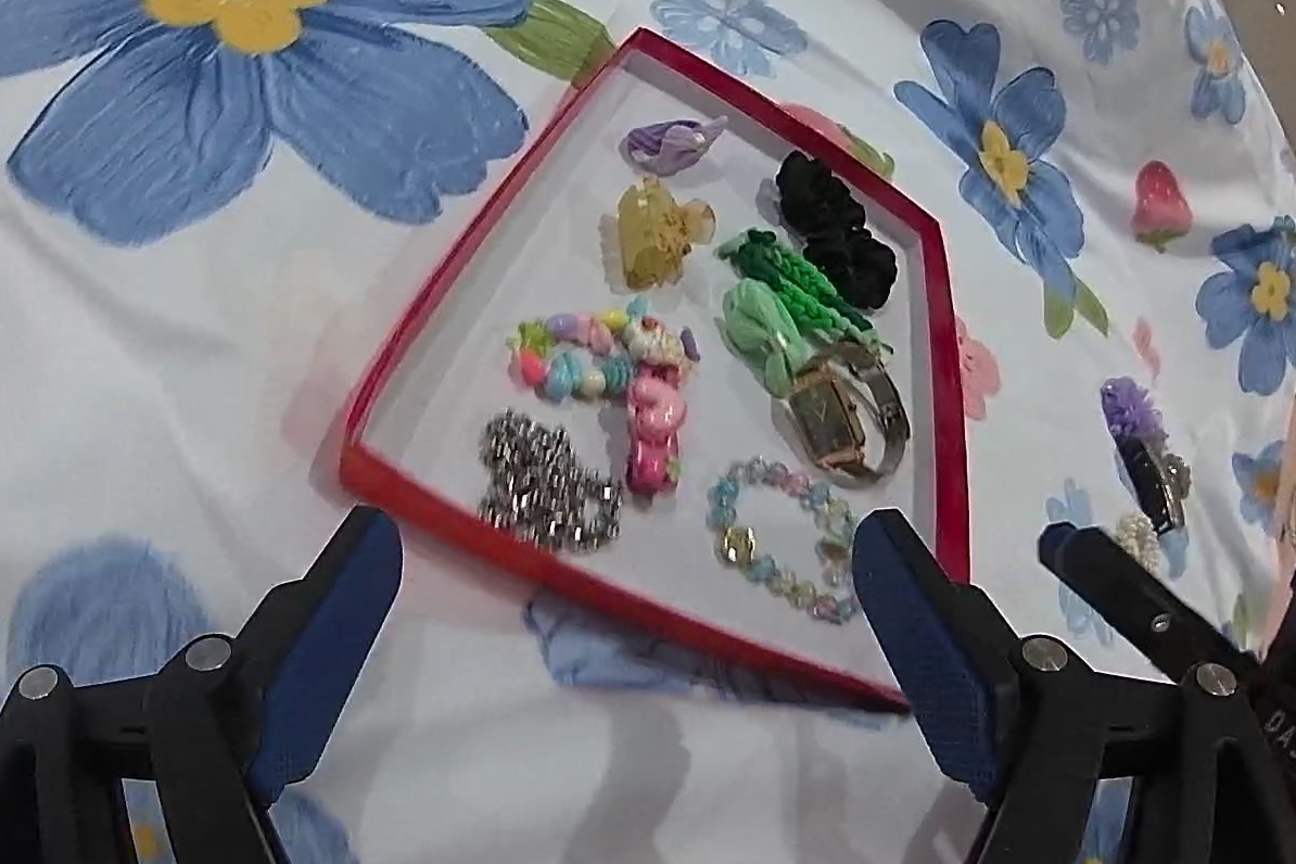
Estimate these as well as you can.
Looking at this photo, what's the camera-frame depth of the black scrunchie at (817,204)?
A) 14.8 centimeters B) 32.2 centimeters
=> B
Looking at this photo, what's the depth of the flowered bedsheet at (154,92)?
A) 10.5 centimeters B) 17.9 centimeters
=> B
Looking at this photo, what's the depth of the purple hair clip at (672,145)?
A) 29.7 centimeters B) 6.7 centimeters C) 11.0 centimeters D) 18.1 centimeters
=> A
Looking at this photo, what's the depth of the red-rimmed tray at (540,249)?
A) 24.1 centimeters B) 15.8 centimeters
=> A
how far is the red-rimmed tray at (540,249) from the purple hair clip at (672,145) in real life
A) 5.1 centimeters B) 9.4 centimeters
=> B
